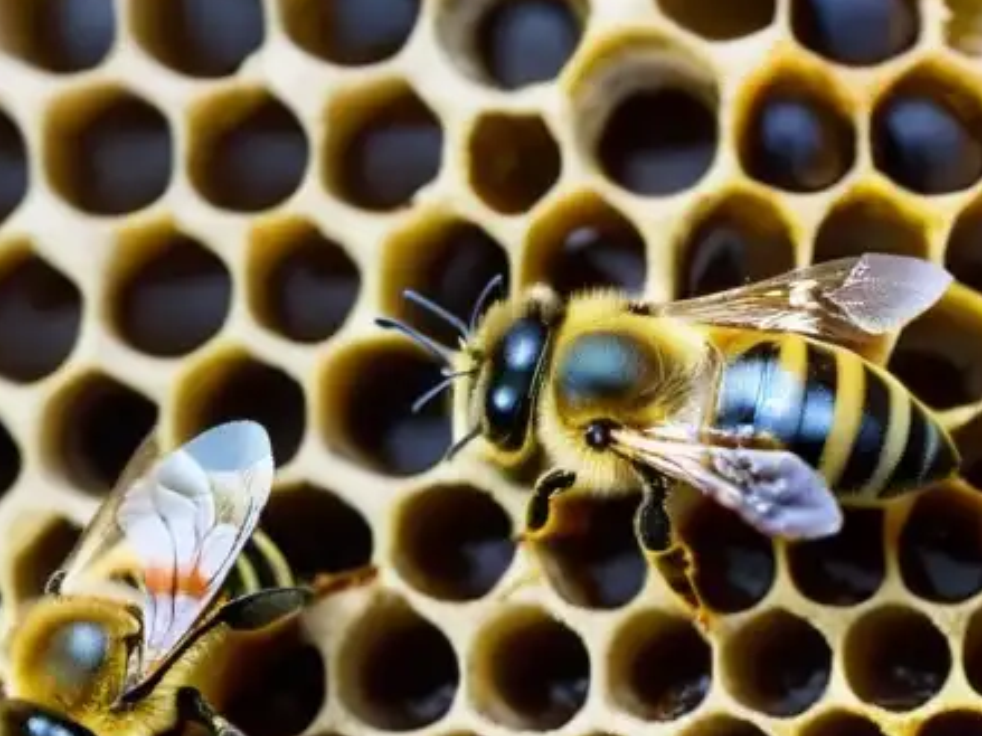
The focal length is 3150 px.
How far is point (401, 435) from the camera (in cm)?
10.1
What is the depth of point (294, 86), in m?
0.098
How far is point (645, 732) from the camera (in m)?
0.096
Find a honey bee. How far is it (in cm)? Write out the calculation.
Pixel: (703, 401)
Edges: (419, 406), (938, 419)
Apparent size = √((938 − 419)² + (419 − 406)²) = 519 px
Actual size ≈ 1.5 cm
Distance = focal length × actual size / apparent size = 3150 × 1.5 / 519 = 9.1 cm
